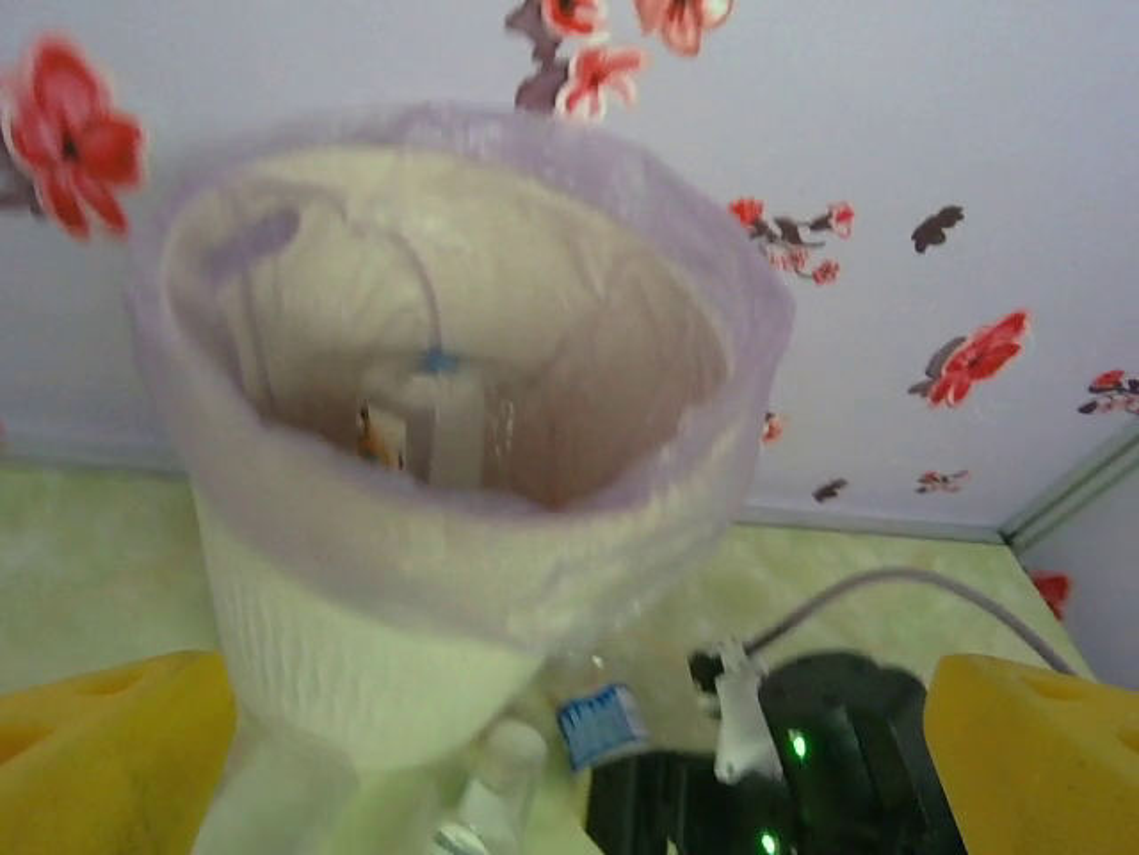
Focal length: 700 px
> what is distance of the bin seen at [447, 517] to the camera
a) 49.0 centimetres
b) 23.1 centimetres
b
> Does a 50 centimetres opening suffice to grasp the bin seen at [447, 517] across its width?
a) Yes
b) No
a
